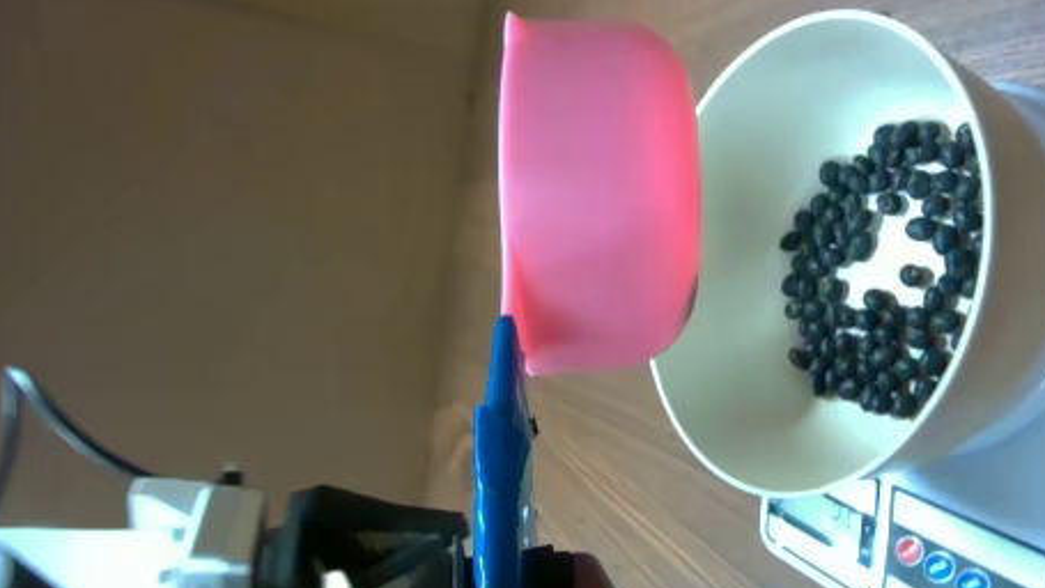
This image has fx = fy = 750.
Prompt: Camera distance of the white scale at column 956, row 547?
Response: 27 centimeters.

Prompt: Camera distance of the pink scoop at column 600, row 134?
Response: 13 centimeters.

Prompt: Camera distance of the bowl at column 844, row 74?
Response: 28 centimeters.

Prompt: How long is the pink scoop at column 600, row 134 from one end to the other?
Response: 6 centimeters.

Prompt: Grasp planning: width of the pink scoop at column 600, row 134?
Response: 3 centimeters.

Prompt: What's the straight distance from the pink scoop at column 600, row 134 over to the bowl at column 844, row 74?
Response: 19 centimeters.

